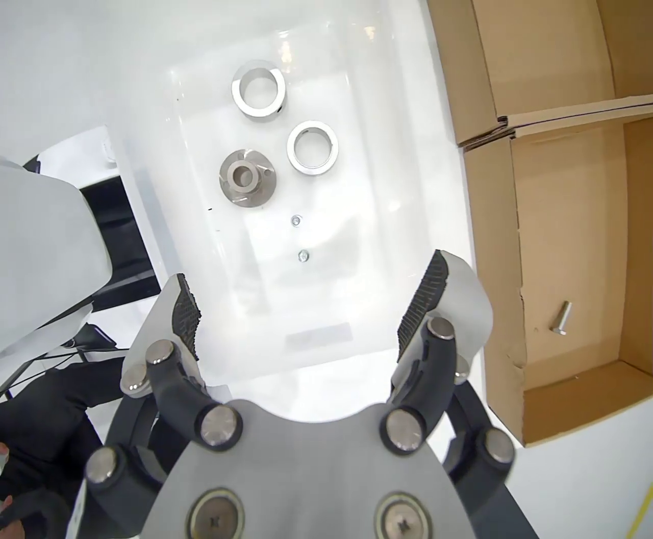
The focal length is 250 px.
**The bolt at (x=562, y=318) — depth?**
268 mm

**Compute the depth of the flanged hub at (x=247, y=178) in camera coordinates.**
231 mm

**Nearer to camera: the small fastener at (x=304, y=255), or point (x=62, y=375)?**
The small fastener at (x=304, y=255)

